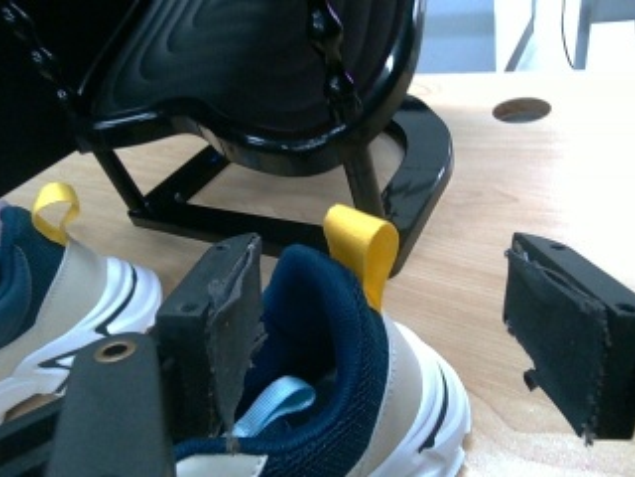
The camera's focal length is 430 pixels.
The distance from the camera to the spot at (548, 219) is 269 mm.
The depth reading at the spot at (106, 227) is 420 mm.
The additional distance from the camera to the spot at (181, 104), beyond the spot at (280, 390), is 110 mm.
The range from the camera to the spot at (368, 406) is 133 mm.
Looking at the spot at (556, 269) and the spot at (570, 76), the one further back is the spot at (570, 76).
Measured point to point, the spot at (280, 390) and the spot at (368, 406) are 46 mm apart.
